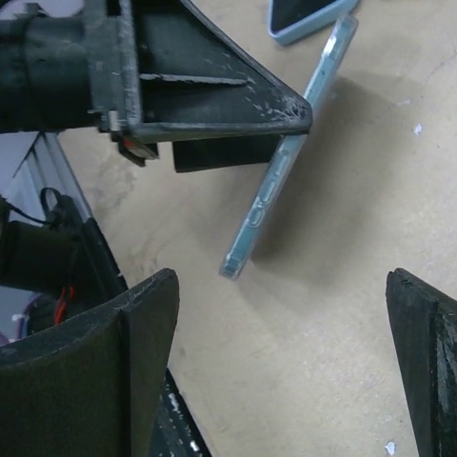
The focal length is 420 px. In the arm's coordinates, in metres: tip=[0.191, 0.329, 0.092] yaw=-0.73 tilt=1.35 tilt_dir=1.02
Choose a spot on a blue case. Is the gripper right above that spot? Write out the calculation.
Blue case: pixel (291, 28)
Spot straight below the gripper: (387, 315)
Error right in the image ~ -0.044 m
Error up in the image ~ 0.214 m
Image right, in the arm's axes = (cos(yaw), sin(yaw)) = (cos(-0.73), sin(-0.73)) = (0.745, -0.667)
Image up, in the arm's axes = (-sin(yaw), cos(yaw)) = (0.667, 0.745)
Move = error right * image right + error up * image up = -0.044 * (0.745, -0.667) + 0.214 * (0.667, 0.745) = (0.110, 0.189) m
Target = tip + move = (0.191, 0.329) + (0.110, 0.189) = (0.301, 0.518) m
Length of the move = sqrt(0.110**2 + 0.189**2) = 0.219 m
Lined up (within 0.02 m)? 0.219 >= 0.02, so no
